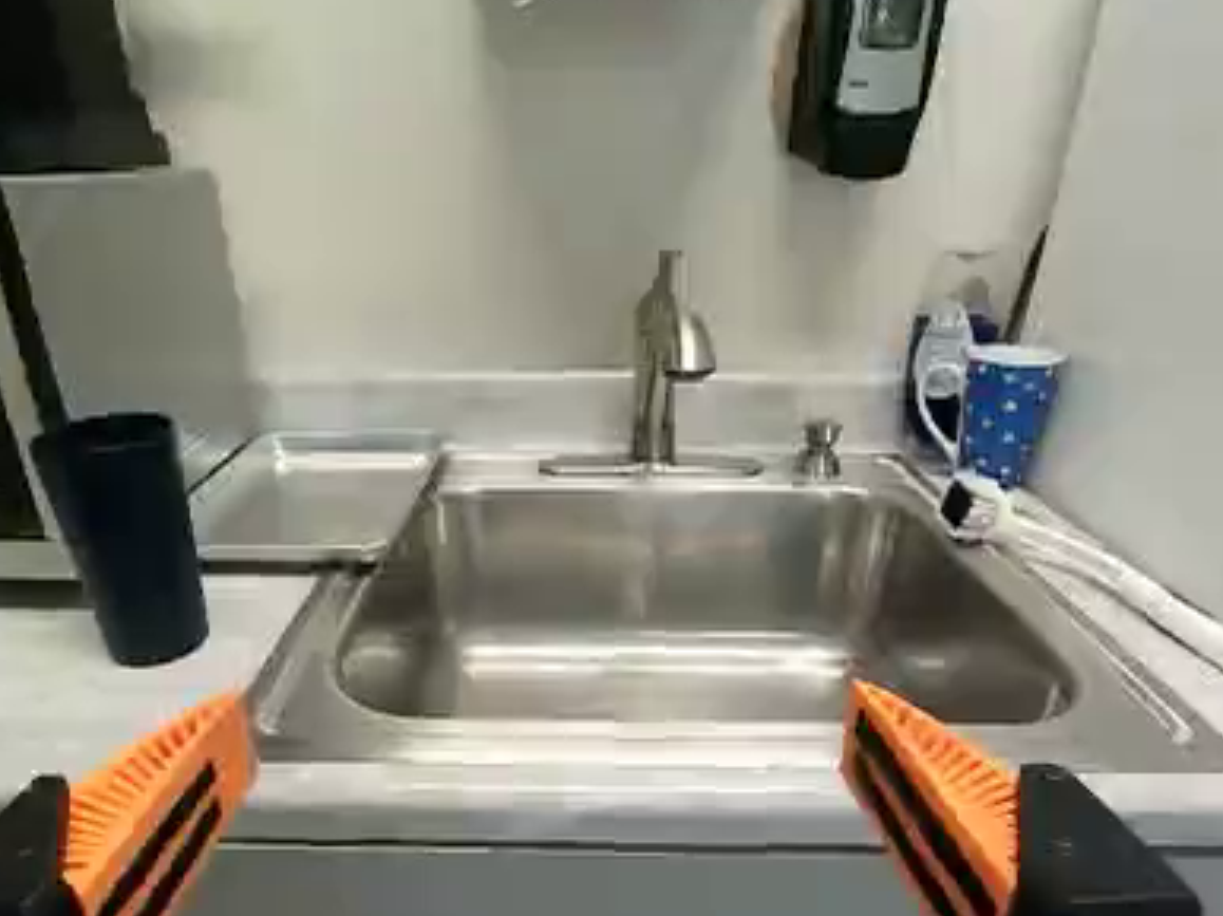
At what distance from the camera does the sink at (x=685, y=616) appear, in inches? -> approximately 32.6 inches
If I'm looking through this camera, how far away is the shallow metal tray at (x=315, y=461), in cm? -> approximately 86.3 centimeters
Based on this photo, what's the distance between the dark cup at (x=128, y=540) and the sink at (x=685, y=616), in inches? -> approximately 22.0 inches
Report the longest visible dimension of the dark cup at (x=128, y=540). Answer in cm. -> approximately 17.4 centimeters
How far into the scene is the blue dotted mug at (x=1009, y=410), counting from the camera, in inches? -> approximately 28.6 inches
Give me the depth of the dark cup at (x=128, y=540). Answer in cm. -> approximately 47.5 centimeters
